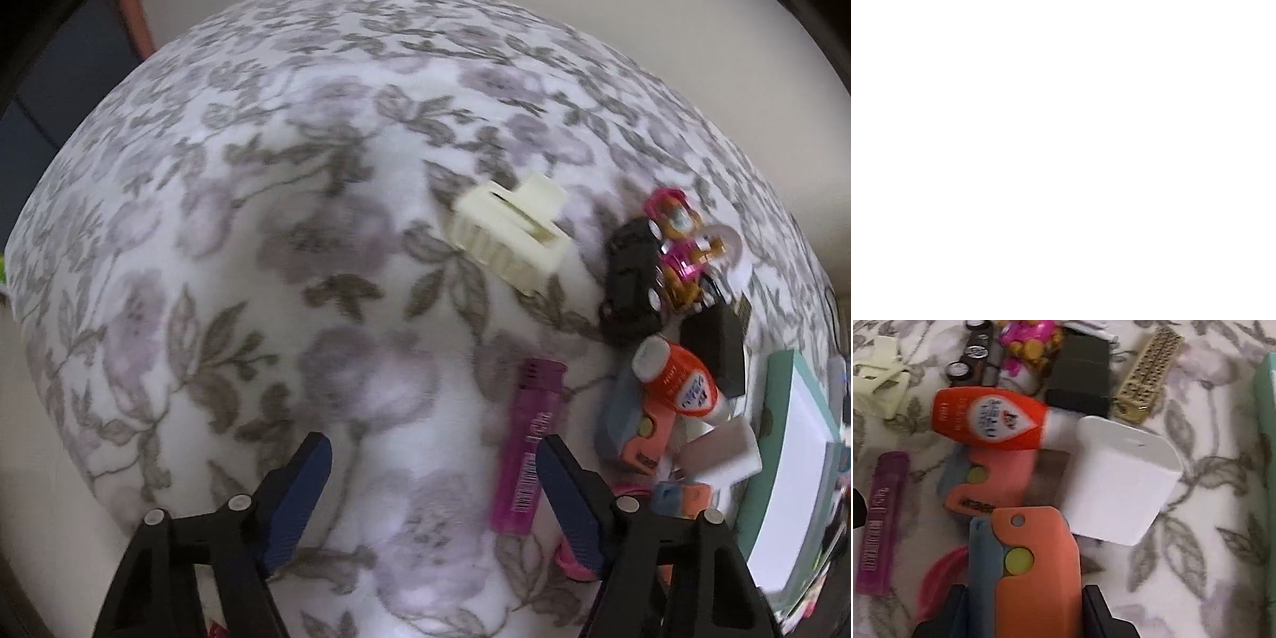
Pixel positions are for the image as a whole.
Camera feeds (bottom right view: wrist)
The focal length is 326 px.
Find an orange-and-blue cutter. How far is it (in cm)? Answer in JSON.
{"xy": [1034, 570], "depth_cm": 10.9}
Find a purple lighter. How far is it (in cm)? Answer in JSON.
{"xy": [881, 523], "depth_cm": 15.7}
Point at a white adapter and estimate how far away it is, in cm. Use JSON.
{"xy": [1122, 480], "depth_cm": 11.6}
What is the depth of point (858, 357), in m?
0.226
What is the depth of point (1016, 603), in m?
0.105
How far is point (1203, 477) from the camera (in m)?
0.157
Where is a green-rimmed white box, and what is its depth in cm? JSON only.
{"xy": [1274, 466], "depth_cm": 13.6}
